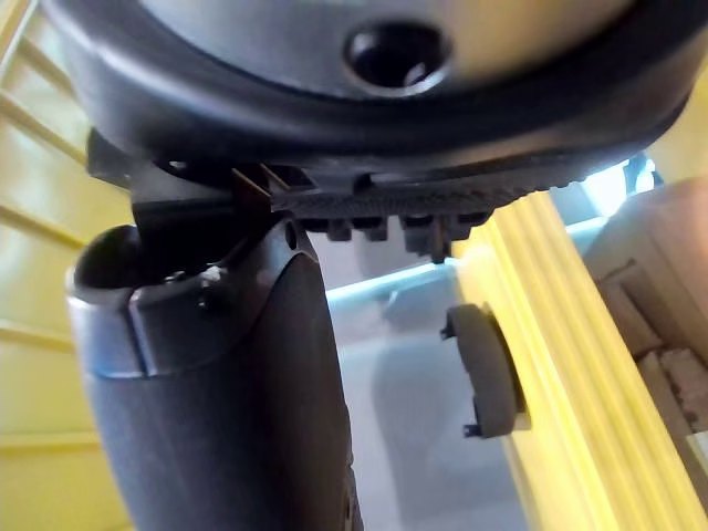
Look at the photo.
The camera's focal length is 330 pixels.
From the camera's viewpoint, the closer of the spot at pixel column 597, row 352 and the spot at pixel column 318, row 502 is the spot at pixel column 318, row 502.
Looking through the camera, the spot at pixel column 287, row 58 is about 4.4 centimetres away.
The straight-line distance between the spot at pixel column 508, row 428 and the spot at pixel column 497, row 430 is 0.9 centimetres.
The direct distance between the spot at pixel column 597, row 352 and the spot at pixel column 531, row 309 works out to 3.9 centimetres.
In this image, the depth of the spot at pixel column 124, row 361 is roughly 4.5 centimetres.
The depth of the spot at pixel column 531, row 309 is 19.4 centimetres.
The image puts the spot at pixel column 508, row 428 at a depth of 28.6 centimetres.
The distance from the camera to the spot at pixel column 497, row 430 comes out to 28.9 centimetres.
